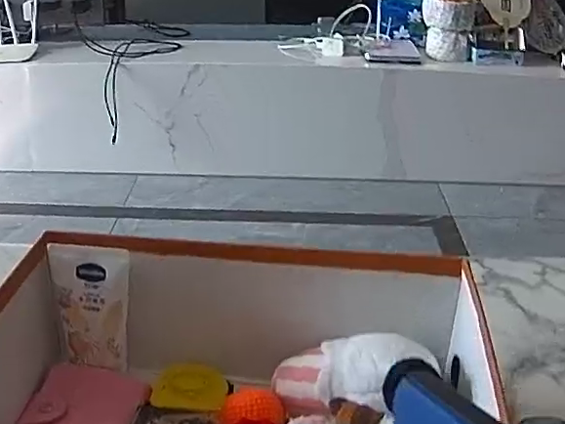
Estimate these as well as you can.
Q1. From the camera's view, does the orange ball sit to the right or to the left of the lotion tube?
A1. right

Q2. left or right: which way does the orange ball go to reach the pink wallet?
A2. left

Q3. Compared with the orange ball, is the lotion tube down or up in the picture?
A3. up

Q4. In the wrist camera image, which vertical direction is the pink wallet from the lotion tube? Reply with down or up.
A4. down

